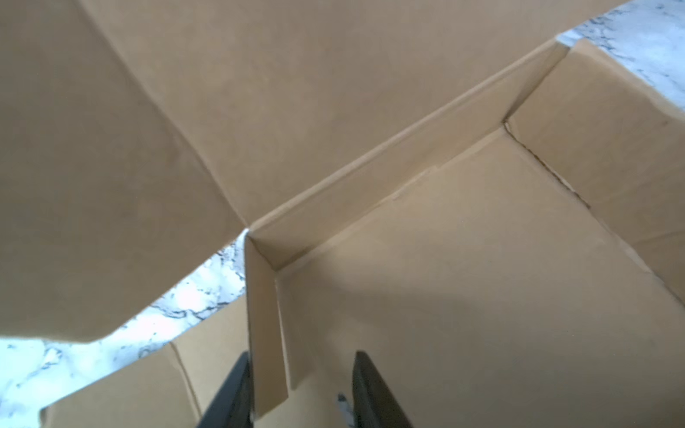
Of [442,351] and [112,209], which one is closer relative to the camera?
[112,209]

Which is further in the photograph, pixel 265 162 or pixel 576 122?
pixel 576 122

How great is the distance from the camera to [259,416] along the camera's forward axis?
8.9 centimetres

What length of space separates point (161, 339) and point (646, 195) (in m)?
0.229

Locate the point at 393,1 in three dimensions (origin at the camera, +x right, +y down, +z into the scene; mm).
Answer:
(10, -41, 61)

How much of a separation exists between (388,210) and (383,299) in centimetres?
4.3

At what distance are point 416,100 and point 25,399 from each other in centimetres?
20.6

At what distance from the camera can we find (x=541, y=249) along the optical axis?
6.09 inches

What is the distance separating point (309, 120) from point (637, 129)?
14.5 cm

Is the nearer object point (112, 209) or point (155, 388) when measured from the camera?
point (112, 209)

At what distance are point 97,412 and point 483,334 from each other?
6.87 inches

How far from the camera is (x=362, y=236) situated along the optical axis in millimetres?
151

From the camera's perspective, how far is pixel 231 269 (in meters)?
0.146

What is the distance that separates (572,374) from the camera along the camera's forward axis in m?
0.135

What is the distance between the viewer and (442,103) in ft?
0.363

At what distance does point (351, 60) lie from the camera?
0.215 feet

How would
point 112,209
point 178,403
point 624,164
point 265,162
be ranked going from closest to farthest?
point 112,209 < point 265,162 < point 178,403 < point 624,164

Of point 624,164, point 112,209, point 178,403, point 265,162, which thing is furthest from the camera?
point 624,164

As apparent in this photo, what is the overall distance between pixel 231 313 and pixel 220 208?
8.1 cm

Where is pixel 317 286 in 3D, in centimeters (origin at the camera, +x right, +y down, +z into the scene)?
(-1.3, 3.2, 14.1)

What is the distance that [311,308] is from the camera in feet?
0.450

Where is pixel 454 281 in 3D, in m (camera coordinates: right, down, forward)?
(0.052, 0.030, 0.147)

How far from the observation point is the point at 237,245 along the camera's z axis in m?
0.150
